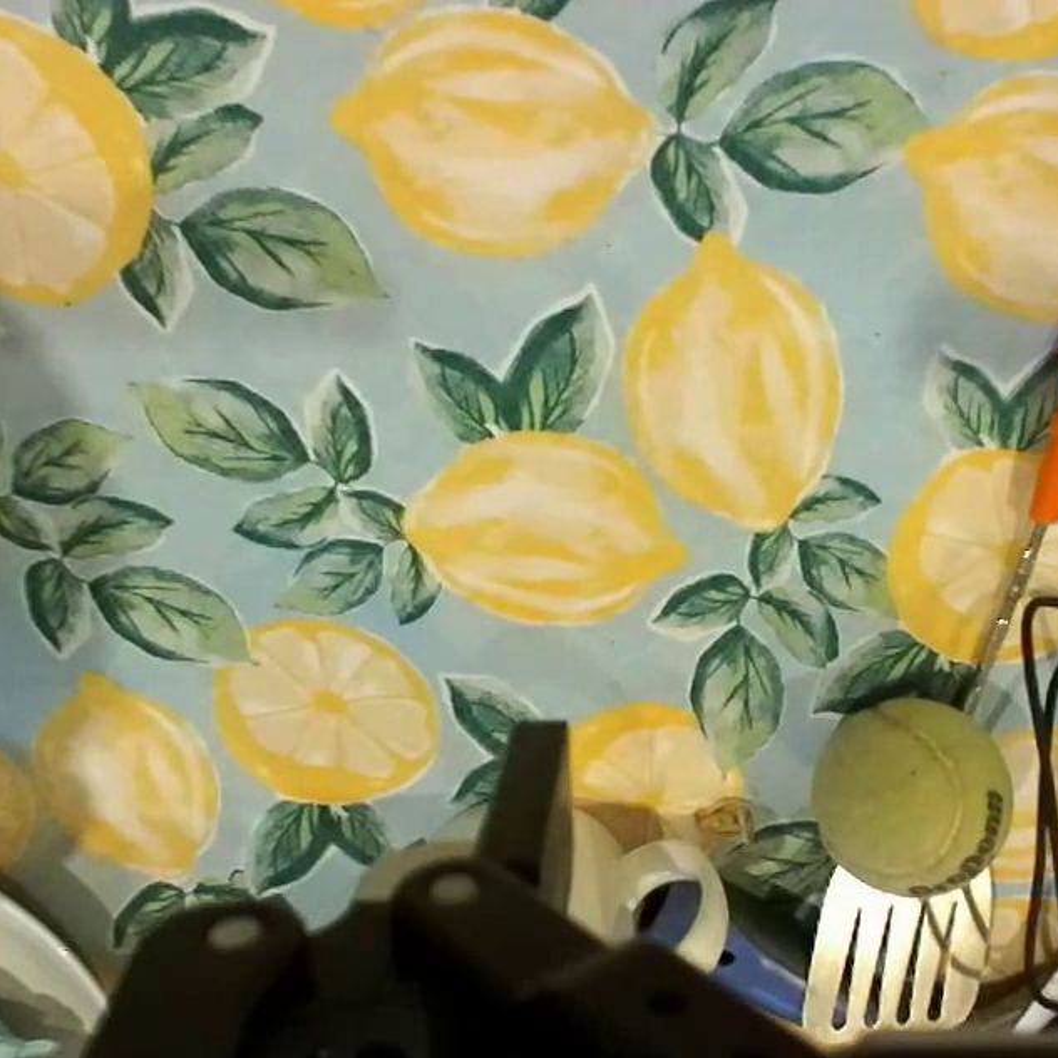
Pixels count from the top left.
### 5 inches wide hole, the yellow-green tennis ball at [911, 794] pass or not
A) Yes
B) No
A) Yes

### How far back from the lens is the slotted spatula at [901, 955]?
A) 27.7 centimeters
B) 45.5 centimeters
B) 45.5 centimeters

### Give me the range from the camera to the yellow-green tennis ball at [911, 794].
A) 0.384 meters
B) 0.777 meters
A) 0.384 meters

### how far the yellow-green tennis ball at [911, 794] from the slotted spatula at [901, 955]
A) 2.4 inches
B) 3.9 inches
B) 3.9 inches

